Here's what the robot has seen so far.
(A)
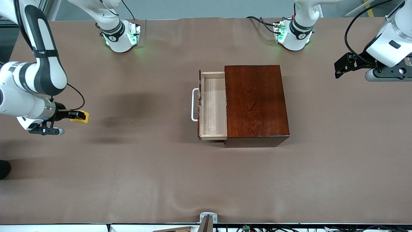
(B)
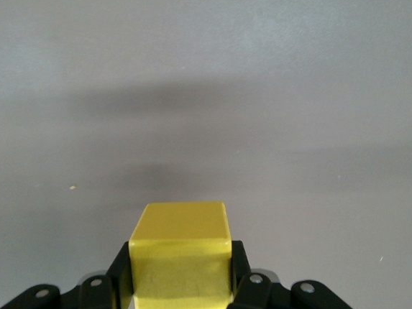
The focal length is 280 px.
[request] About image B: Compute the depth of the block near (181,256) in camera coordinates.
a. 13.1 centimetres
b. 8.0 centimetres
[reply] a. 13.1 centimetres
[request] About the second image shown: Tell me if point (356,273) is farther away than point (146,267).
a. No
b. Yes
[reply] b. Yes
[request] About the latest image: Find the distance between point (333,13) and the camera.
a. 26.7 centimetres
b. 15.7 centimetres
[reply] a. 26.7 centimetres
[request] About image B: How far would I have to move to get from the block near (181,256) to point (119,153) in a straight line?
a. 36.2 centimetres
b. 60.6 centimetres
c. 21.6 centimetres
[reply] c. 21.6 centimetres
